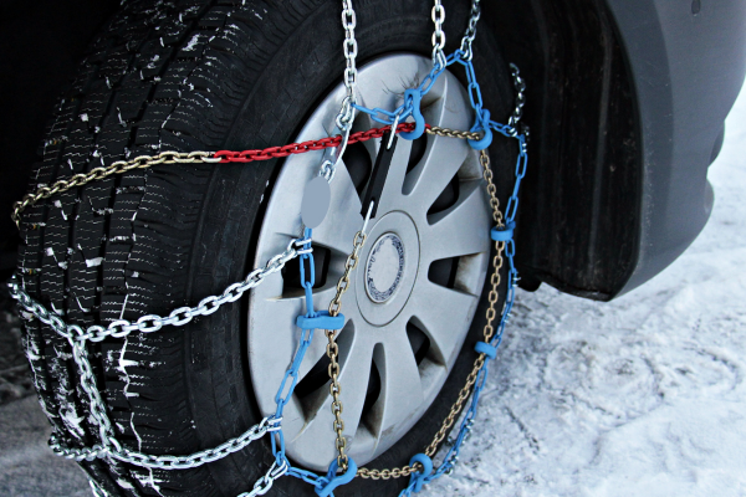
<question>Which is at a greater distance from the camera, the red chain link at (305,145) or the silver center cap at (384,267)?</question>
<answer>The silver center cap.</answer>
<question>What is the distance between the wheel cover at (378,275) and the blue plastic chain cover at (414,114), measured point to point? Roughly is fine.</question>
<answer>6 inches.</answer>
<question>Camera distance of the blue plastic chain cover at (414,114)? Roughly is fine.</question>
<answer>34 inches.</answer>
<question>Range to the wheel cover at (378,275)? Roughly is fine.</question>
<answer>35 inches.</answer>
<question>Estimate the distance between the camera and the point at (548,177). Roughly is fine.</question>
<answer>43 inches.</answer>
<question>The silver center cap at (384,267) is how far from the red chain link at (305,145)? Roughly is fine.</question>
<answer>7 inches.</answer>
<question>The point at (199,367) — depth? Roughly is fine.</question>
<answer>30 inches.</answer>
